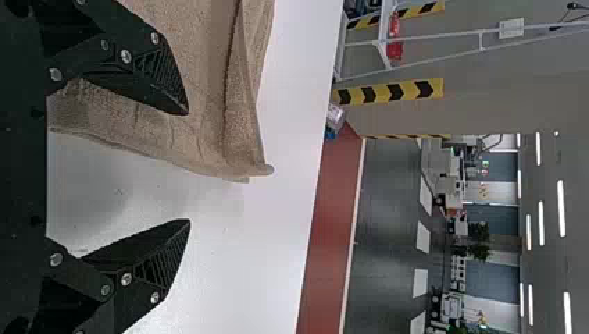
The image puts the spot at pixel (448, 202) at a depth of 8.1 m.
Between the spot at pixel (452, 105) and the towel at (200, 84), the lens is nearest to the towel at (200, 84).
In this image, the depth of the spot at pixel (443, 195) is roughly 8.0 m.
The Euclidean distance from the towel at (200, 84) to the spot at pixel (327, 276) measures 2.4 m.
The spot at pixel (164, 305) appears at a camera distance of 0.2 m.
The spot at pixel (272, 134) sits 0.3 m from the camera.
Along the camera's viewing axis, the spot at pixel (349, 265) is 2.9 m out.
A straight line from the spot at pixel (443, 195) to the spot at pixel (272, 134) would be 8.7 m long.
